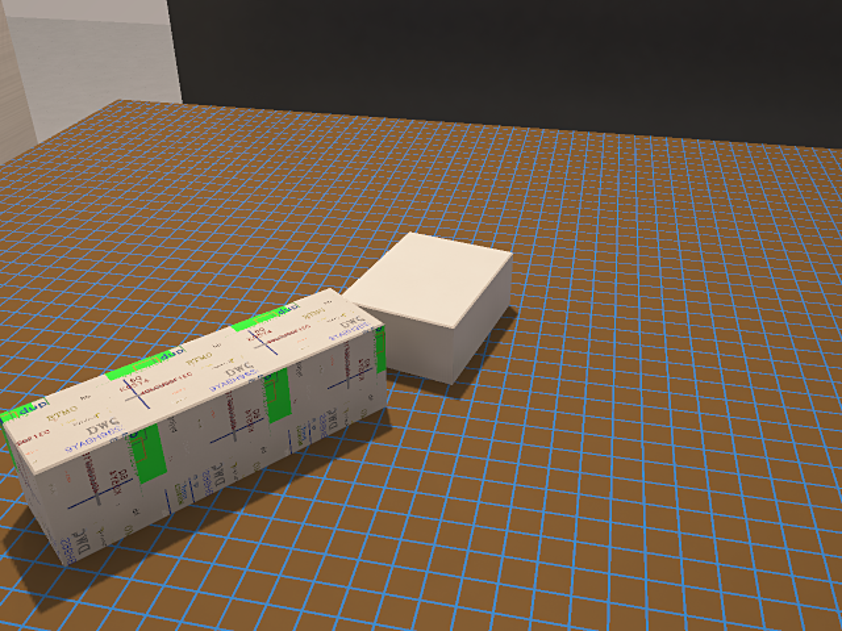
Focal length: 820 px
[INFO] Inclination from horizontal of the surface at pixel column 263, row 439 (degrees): 90
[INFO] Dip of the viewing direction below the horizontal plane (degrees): 32
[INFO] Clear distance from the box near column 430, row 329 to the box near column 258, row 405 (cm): 1.0
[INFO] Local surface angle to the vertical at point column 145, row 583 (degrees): 90
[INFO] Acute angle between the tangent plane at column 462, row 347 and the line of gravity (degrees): 0
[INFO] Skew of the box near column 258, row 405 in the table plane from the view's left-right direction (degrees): 40
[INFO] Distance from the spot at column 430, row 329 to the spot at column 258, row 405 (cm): 9.8
